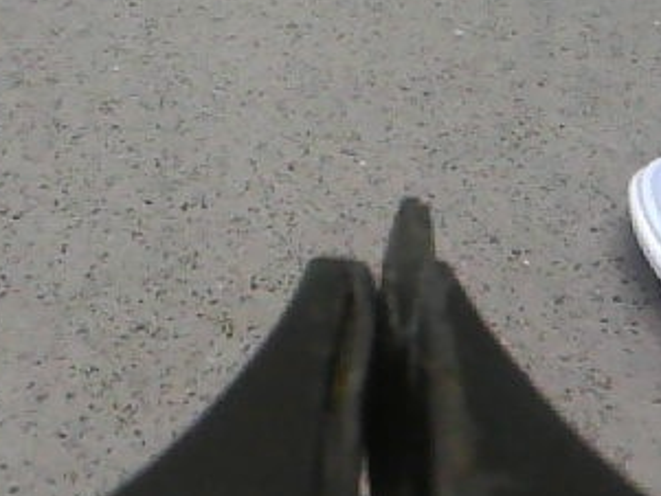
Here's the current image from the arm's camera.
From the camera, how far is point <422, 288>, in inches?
4.1 in

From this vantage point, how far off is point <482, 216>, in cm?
39.8 cm

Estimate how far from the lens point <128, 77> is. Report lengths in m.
0.466 m

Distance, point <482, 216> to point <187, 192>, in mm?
111 mm

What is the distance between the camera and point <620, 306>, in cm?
36.5 cm

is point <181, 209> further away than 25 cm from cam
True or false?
true

